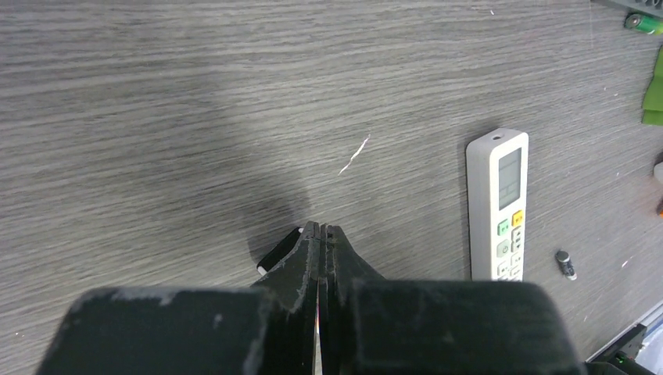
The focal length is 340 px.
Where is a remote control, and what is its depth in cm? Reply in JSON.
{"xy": [496, 152], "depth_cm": 19.8}
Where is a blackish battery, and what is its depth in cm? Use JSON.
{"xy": [562, 257], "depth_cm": 31.5}
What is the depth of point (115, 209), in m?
0.128
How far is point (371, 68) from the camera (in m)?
0.162
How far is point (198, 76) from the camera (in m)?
0.128
